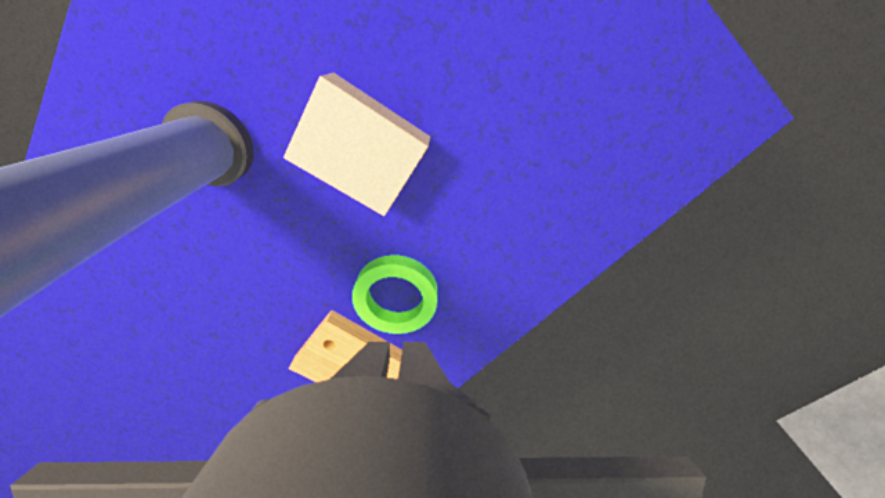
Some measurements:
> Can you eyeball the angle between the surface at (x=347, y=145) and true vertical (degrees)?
90
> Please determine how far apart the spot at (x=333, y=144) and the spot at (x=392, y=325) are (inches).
10.0
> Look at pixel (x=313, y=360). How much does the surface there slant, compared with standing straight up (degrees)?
90
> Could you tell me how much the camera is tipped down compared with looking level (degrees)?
61
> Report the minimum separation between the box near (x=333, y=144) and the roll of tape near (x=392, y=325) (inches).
3.0
